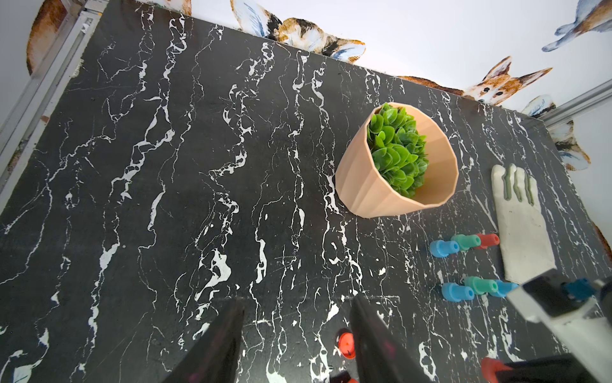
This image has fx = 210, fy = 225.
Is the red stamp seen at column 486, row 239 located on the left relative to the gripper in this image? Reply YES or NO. NO
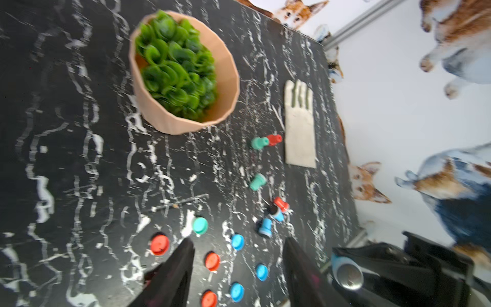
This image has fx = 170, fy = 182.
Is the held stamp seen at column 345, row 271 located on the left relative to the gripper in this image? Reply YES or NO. NO
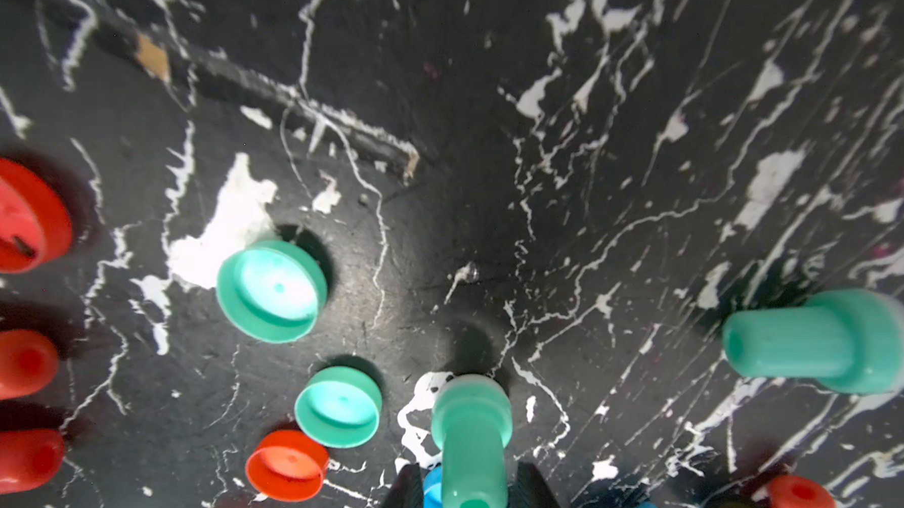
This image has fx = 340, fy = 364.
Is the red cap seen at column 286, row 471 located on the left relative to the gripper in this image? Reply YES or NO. YES
